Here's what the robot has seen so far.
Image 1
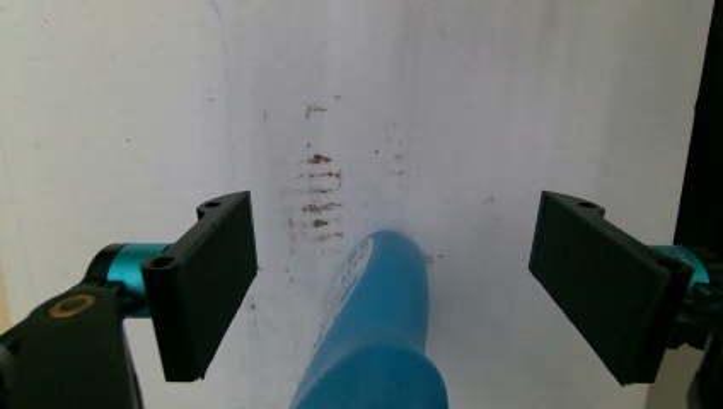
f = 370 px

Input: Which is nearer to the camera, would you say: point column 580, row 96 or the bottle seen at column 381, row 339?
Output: Checking point column 580, row 96 against the bottle seen at column 381, row 339, the one with less depth is the bottle seen at column 381, row 339.
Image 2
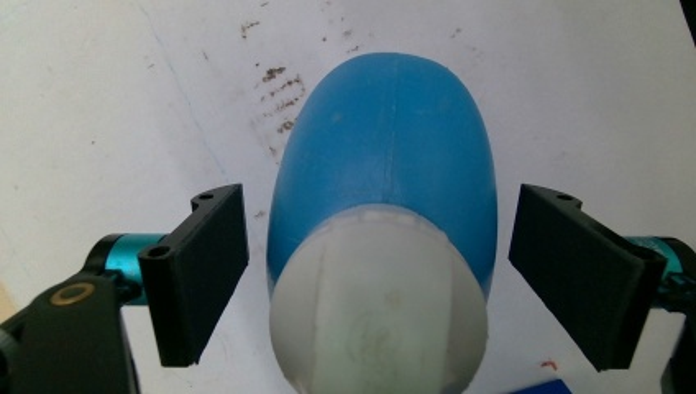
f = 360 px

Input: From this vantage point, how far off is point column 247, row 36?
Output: The distance from the camera to point column 247, row 36 comes out to 23.3 cm.
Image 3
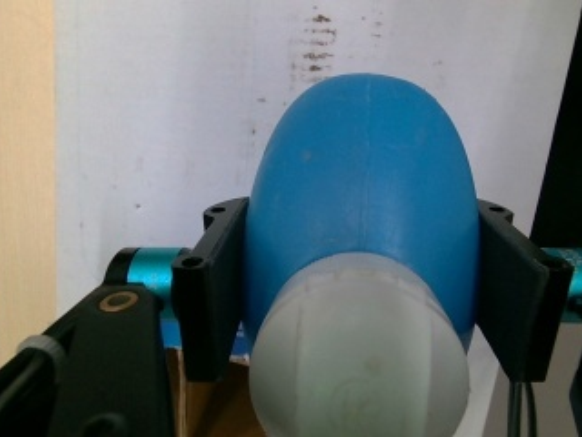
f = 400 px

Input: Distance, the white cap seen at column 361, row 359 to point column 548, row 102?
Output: The distance of the white cap seen at column 361, row 359 from point column 548, row 102 is about 40.8 cm.
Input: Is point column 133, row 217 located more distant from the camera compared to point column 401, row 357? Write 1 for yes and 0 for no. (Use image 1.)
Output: 1
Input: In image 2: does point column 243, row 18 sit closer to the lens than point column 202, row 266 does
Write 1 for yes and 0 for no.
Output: 0
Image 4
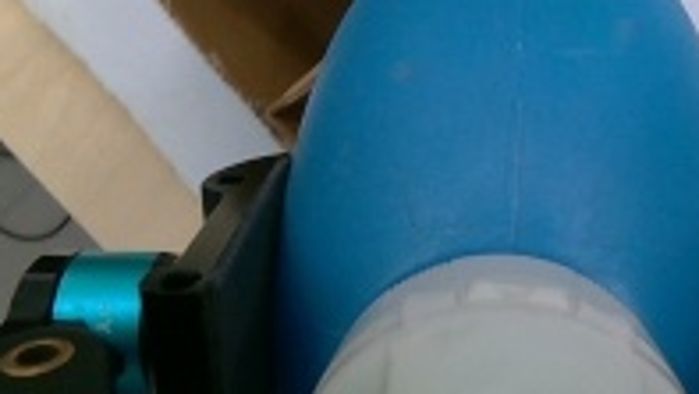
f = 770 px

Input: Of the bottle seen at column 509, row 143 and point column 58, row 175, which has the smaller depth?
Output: In the comparison between the bottle seen at column 509, row 143 and point column 58, row 175, the closer to the camera is the bottle seen at column 509, row 143.
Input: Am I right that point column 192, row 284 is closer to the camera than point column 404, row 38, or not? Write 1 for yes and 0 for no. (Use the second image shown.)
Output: 1
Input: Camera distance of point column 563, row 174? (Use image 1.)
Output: The distance from the camera to point column 563, row 174 comes out to 24.4 cm.
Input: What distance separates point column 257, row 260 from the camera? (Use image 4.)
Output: Seen from the camera, point column 257, row 260 lies at a depth of 9.2 cm.
